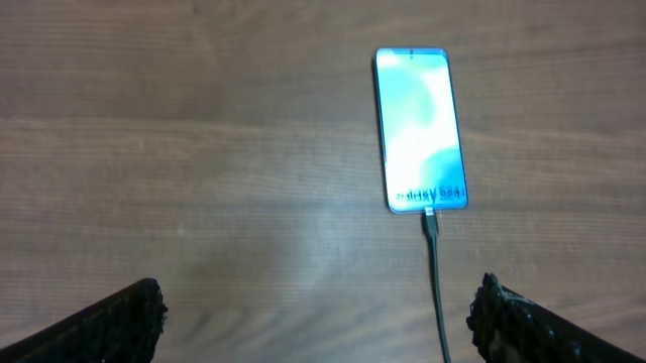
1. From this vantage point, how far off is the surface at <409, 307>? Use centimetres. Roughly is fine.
28 centimetres
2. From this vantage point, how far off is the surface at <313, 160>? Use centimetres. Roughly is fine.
30 centimetres
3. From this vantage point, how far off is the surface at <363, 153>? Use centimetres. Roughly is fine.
31 centimetres
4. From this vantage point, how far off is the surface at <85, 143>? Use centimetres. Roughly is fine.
29 centimetres
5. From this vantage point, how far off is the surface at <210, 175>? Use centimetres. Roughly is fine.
29 centimetres
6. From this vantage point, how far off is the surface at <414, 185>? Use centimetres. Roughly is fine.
30 centimetres
